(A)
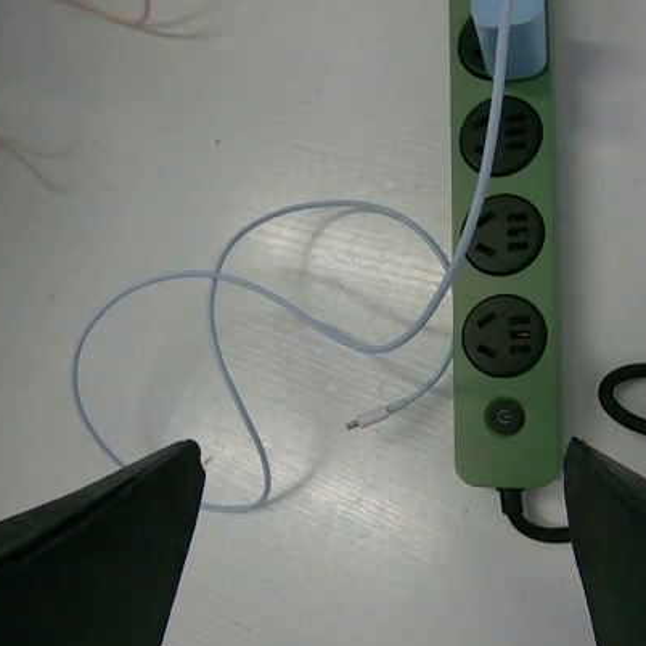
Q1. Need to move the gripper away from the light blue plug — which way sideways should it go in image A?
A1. Left.

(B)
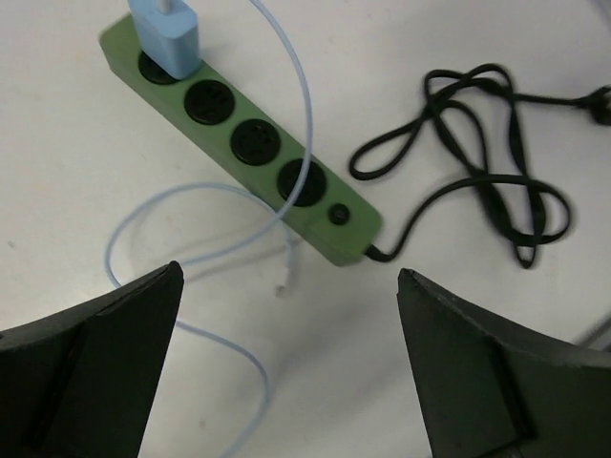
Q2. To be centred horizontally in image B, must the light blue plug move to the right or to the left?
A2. Right.

